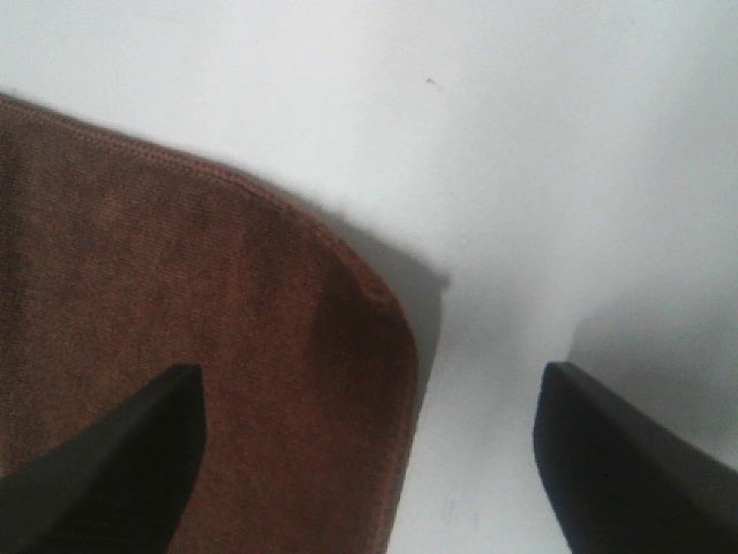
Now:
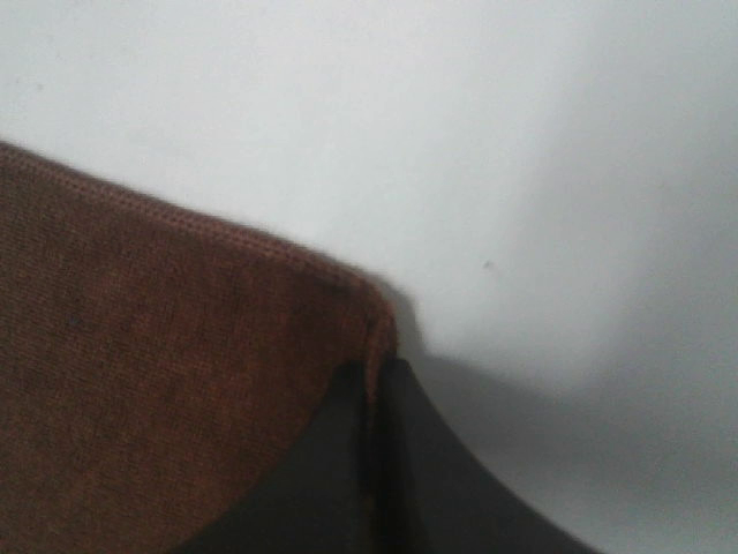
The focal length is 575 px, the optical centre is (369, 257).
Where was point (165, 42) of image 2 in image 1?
out of view
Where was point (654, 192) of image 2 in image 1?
out of view
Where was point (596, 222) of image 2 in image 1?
[521, 29]
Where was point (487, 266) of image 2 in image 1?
[428, 83]
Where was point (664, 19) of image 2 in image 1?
out of view
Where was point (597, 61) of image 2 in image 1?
out of view
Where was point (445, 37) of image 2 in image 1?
out of view
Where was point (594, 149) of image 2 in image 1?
out of view
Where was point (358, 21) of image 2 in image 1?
out of view
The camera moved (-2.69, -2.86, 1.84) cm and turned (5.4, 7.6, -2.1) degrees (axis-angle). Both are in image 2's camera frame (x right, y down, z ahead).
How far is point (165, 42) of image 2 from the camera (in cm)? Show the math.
Match in image 1: out of view, so can't triangulate
Estimated depth ≈ 13.4 cm
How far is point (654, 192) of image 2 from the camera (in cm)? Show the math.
Match in image 1: out of view, so can't triangulate
Estimated depth ≈ 10.9 cm
